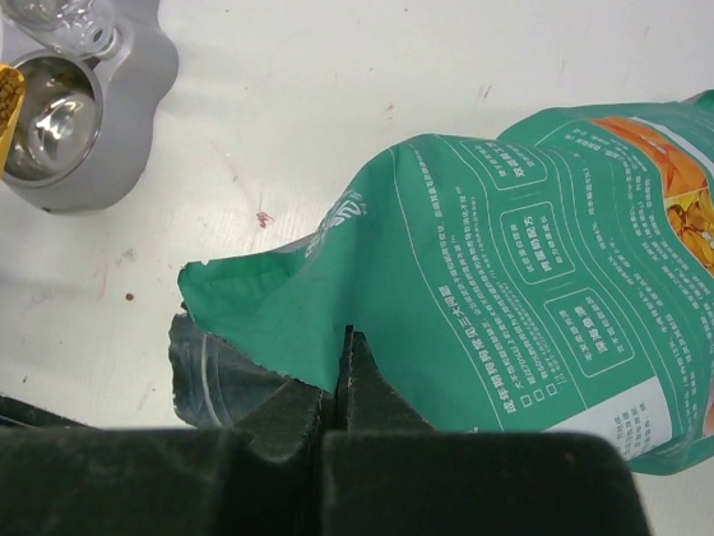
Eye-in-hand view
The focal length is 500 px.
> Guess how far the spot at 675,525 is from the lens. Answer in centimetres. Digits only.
36.4
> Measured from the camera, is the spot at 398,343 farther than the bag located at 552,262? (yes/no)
no
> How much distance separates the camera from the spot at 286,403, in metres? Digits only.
0.092
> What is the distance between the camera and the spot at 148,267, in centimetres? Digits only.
48.5
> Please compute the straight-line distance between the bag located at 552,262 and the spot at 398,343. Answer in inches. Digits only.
2.9
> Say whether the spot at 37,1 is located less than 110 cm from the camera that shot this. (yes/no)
yes
